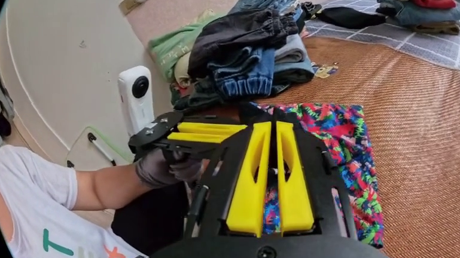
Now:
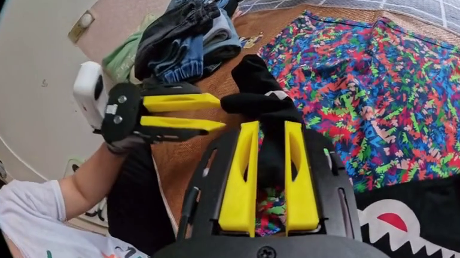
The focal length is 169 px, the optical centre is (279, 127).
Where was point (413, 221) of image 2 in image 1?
out of view
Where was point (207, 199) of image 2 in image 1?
on the gripper
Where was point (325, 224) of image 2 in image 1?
on the gripper
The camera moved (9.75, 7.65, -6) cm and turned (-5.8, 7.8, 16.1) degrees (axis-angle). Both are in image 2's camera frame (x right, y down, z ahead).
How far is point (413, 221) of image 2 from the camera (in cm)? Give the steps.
Same point in image 1: out of view, so can't triangulate
Depth ~ 15.4 cm
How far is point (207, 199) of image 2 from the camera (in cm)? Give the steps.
Same point in image 1: it moves with the camera, so can't triangulate
Depth ~ 6.7 cm
